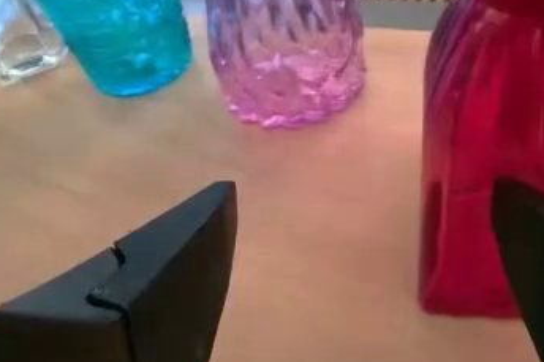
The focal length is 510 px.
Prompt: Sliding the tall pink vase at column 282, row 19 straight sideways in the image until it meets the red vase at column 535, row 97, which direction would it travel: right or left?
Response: right

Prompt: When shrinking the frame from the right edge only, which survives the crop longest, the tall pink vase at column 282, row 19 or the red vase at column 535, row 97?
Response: the tall pink vase

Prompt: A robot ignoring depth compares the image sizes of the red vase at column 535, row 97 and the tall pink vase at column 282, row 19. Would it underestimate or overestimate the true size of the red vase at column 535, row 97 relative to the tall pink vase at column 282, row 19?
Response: overestimate

